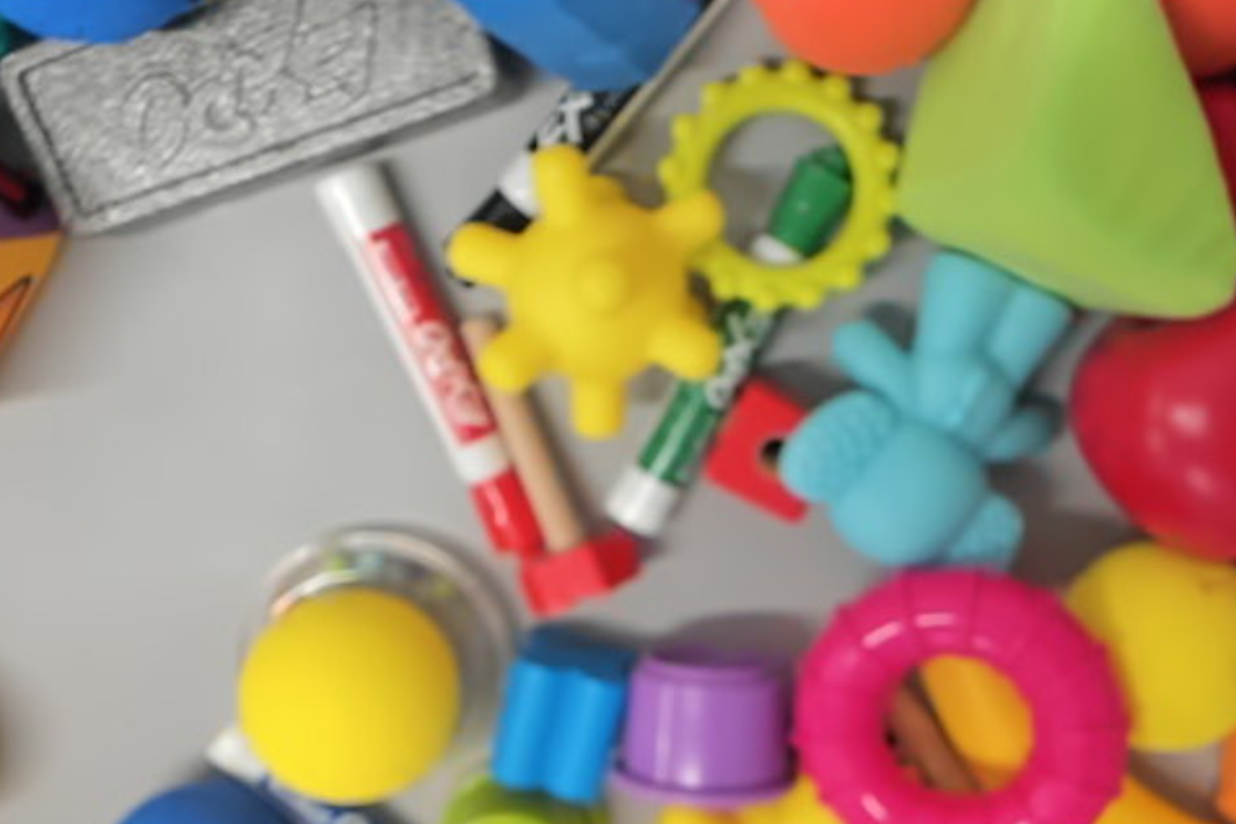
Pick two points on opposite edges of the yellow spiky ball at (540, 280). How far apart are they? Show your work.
Actual span ≈ 7.7 cm
Endpoints: (446, 250), (715, 337)
Span in the image = √((715 − 446)² + (337 − 250)²) = 283 px
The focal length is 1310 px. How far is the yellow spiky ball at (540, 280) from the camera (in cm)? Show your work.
Distance = focal length × actual span / span in the image = 1310 × 7.7 / 283 = 35.6 cm
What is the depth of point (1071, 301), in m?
0.37
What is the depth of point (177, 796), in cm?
41.1
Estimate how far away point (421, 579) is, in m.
0.41
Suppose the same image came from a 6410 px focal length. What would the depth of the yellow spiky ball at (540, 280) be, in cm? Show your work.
Distance = focal length × actual span / span in the image = 6410 × 7.7 / 283 = 174.4 cm
